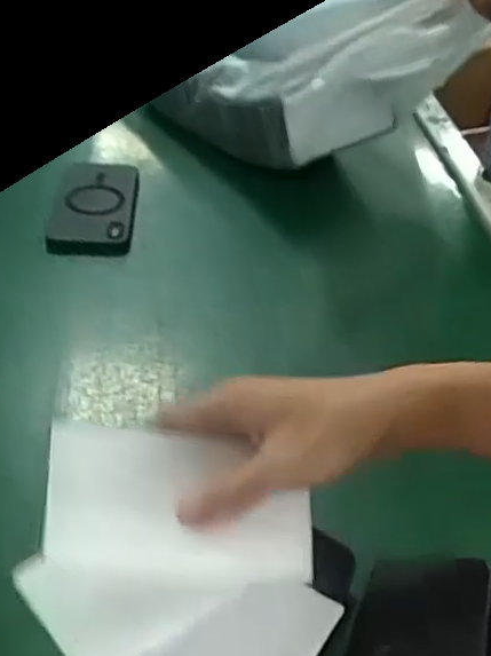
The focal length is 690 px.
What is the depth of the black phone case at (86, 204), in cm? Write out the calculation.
Edge pixels: (51, 209), (136, 209)
True size ≈ 8.2 cm
Apparent size = 136 − 51 = 85 px
Distance = focal length × true size / apparent size = 690 × 8.2 / 85 = 66.6 cm
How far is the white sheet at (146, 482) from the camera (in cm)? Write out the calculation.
Edge pixels: (47, 495), (311, 518)
True size ≈ 12.8 cm
Apparent size = √((311 − 47)² + (518 − 495)²) = 265 px
Distance = focal length × true size / apparent size = 690 × 12.8 / 265 = 33.3 cm
